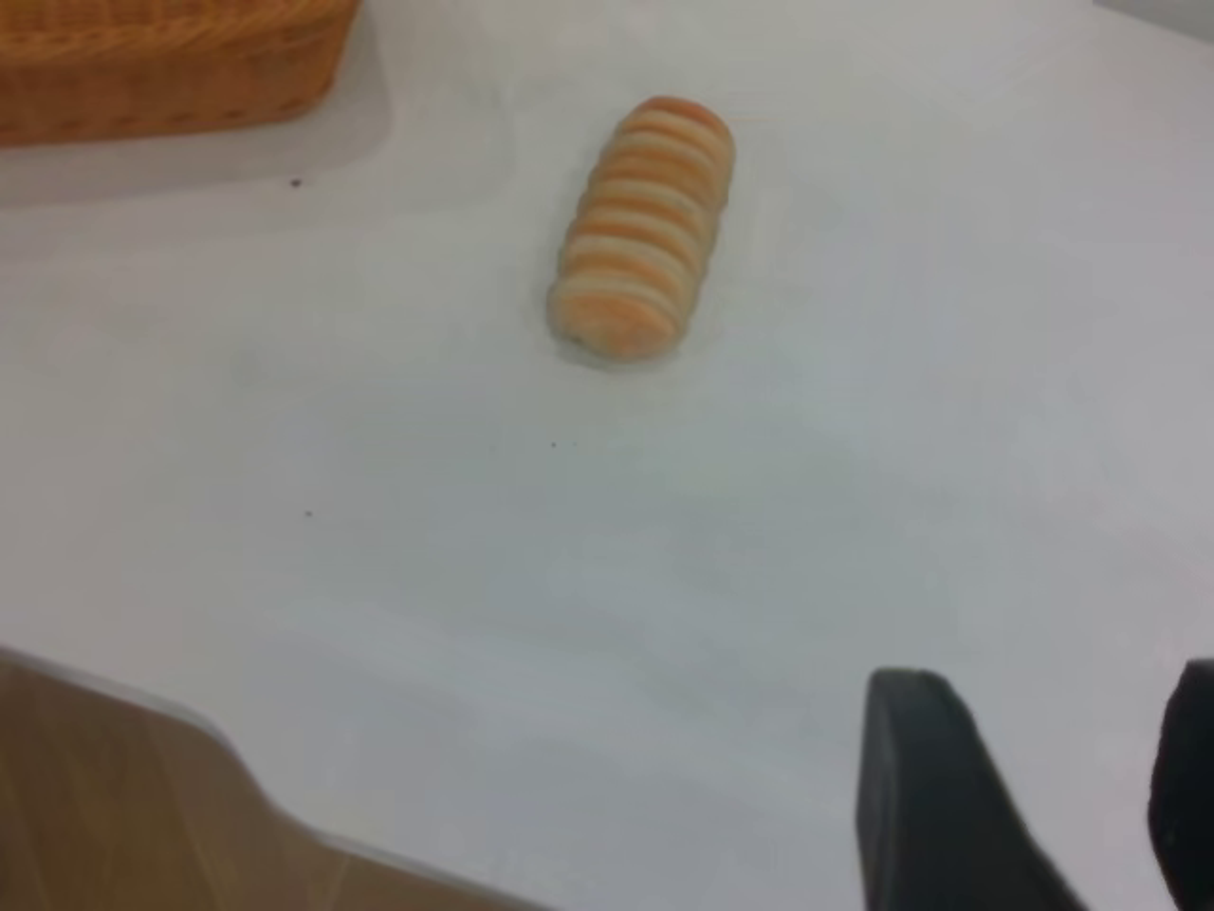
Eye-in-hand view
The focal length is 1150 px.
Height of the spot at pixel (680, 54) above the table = 0.0 inches
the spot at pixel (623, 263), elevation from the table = 1.5 inches
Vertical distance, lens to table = 16.6 inches
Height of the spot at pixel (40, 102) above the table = 1.6 inches
